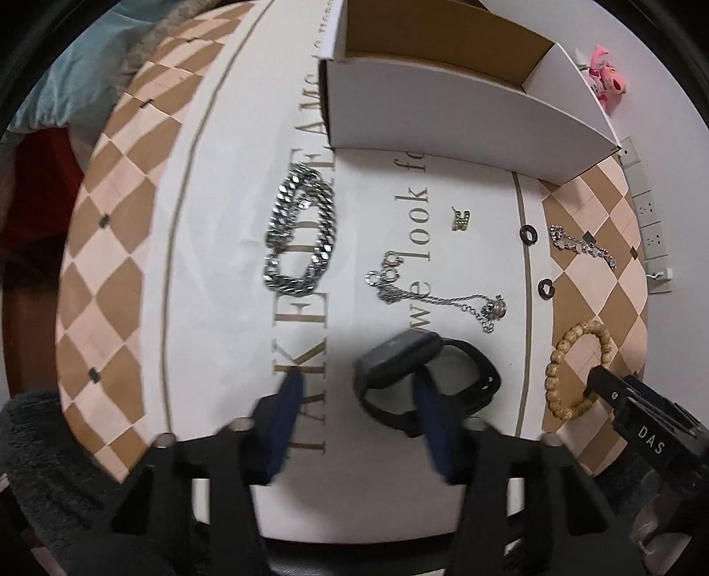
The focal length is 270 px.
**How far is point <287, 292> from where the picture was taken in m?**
0.139m.

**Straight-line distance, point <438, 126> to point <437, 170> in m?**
0.031m.

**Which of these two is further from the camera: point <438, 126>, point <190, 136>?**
Point <190, 136>.

